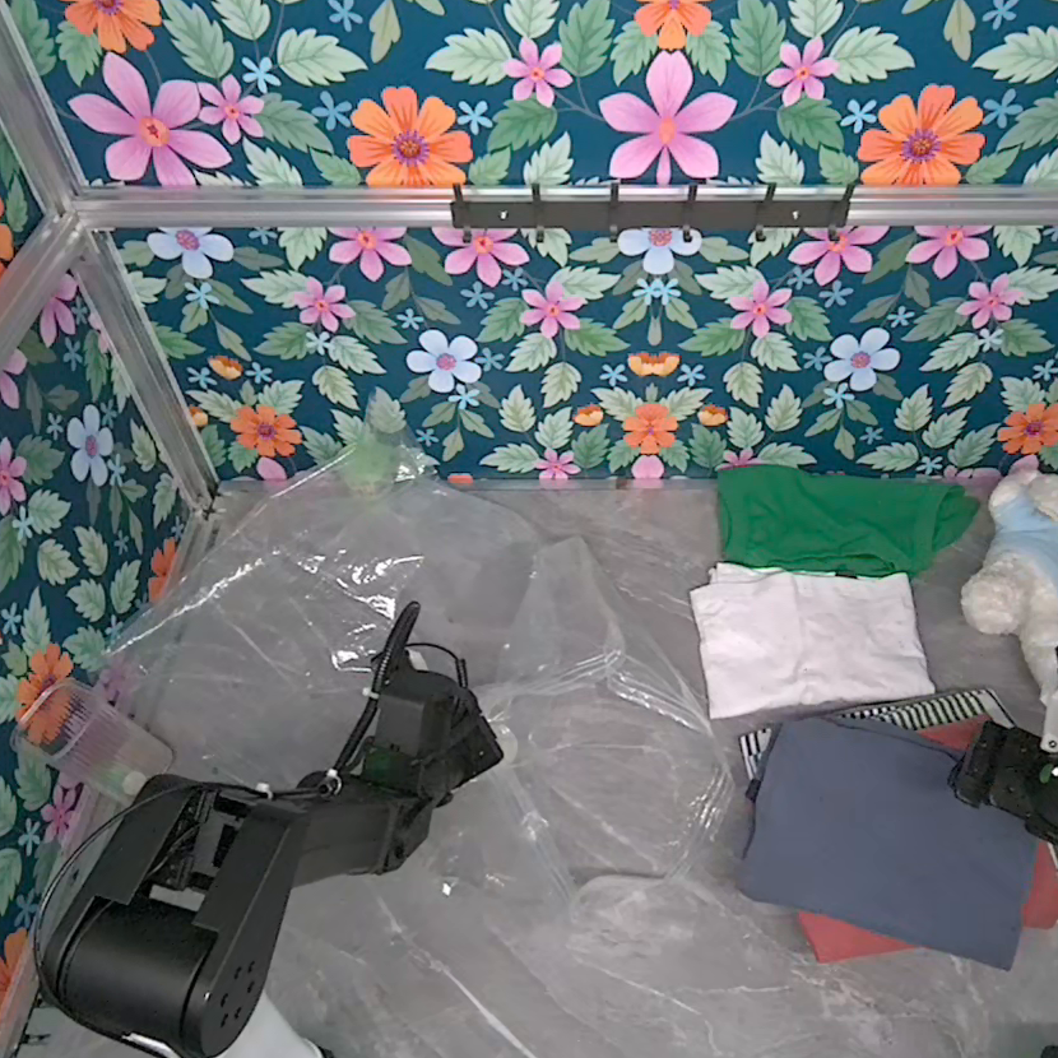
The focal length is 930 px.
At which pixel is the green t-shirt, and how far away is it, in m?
(790, 518), 1.176 m
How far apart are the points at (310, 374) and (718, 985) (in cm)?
81.8
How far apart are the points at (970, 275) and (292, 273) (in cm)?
75.0
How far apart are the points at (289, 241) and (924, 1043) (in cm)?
99.2
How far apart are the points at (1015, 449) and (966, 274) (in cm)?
29.4
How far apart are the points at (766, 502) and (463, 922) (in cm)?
62.6
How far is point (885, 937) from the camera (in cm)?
80.8
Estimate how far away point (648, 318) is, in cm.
107.6
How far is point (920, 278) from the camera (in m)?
1.04
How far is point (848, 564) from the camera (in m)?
1.12
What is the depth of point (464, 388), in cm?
115.0
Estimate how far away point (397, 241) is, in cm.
99.7
